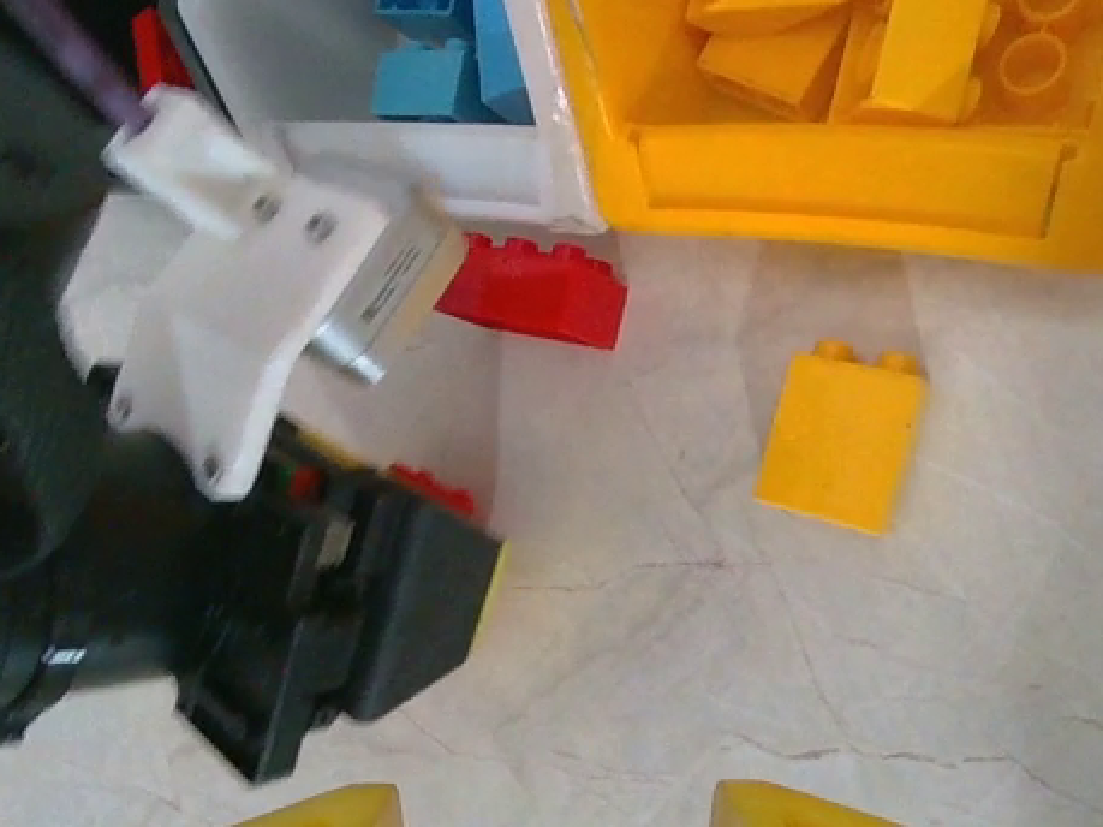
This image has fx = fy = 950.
To drag the blue brick at (431, 85) away from the yellow brick at (847, 421), should I pull it leftward in the picture?
=> Yes
Which side should I shove the yellow bin at (1022, 159) from, left or right, so it slides out of the frame across the more distant side edge?
=> Right
If a gradient fades the image to black at its top edge, which of the yellow brick at (847, 421) or the blue brick at (431, 85) would be dimmed more?
=> The blue brick
True or false: from the camera, it is false that the blue brick at (431, 85) is left of the yellow brick at (847, 421)?
=> False
